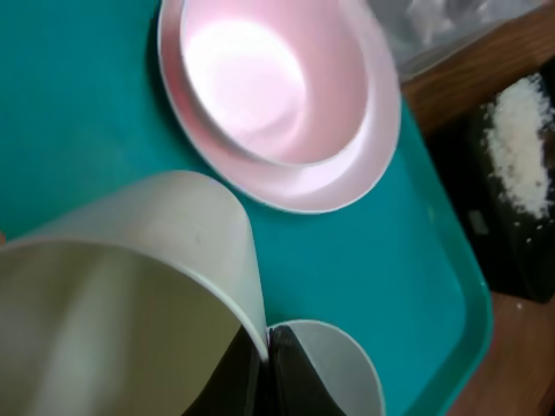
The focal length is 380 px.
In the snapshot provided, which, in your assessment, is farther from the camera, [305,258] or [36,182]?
[305,258]

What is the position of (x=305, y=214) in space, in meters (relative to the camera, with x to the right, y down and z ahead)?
(0.020, 0.005, 0.264)

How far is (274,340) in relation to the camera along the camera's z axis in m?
0.08

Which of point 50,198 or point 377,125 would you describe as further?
point 377,125

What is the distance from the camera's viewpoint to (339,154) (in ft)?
0.76

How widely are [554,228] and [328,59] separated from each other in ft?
1.18

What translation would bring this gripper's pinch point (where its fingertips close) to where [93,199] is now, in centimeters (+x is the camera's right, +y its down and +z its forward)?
(-9.3, -3.9, 9.9)

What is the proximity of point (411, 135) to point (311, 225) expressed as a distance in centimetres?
12.2

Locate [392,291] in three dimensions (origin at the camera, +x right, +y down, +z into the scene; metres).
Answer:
(0.090, 0.066, 0.298)

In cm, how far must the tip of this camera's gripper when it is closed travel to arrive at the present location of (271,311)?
14.9

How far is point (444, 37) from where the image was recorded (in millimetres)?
328

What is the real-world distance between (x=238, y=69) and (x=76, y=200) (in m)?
0.13

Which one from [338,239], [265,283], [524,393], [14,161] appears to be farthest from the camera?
[524,393]

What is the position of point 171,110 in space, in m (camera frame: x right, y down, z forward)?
(-0.063, -0.058, 0.223)

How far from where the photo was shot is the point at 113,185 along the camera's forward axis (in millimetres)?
201

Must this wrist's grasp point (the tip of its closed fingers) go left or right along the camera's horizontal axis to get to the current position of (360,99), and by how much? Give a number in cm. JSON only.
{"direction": "right", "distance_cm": 5.6}

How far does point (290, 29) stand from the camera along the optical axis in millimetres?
261

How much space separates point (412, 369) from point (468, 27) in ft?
1.01

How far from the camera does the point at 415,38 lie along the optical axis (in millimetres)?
327

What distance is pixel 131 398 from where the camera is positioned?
0.11 meters

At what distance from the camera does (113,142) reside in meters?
0.20

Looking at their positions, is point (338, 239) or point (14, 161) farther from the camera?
point (338, 239)

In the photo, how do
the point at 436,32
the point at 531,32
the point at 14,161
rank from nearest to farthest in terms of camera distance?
the point at 14,161 → the point at 436,32 → the point at 531,32

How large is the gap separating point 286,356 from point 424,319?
0.904ft

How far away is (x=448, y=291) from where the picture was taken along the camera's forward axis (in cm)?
33.2

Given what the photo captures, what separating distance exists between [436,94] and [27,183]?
0.34 m

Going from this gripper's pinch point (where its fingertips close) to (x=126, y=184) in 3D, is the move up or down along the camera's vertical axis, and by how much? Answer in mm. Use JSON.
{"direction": "up", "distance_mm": 47}
